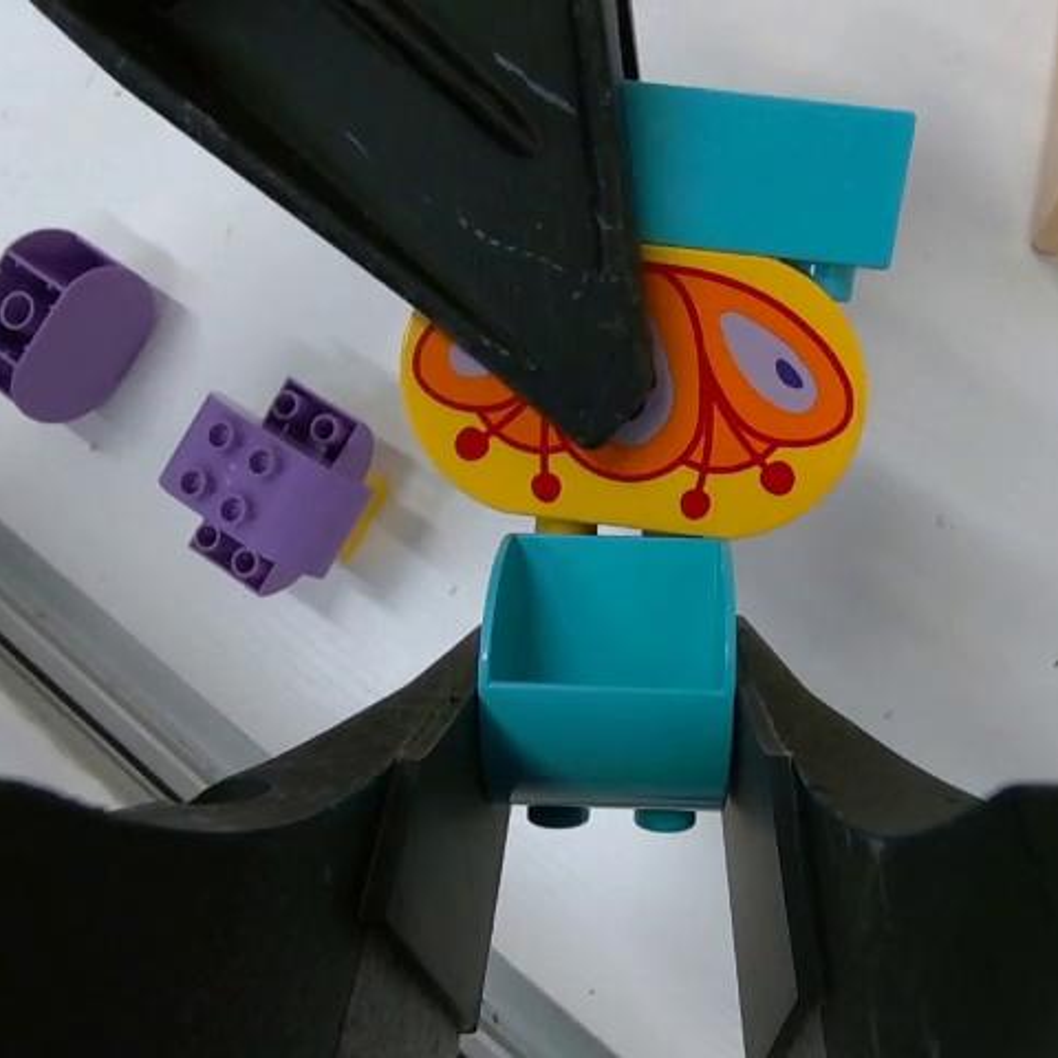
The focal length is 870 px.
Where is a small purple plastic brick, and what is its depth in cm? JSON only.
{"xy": [62, 318], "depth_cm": 29.2}
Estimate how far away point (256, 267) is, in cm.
32.4
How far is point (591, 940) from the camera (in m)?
0.274
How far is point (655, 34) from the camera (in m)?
0.306
